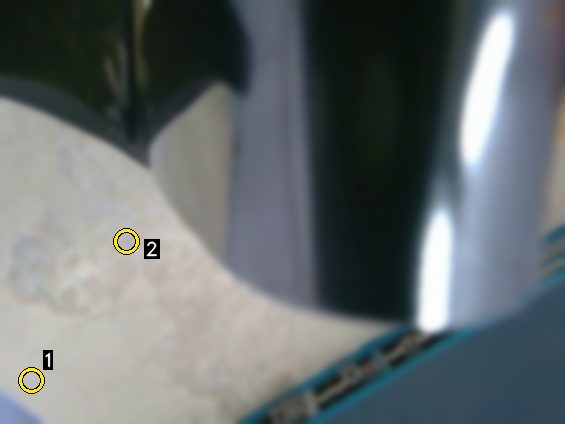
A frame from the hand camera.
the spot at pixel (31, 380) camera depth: 11.5in
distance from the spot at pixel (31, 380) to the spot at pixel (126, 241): 5.7in
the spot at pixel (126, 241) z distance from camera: 10.7in
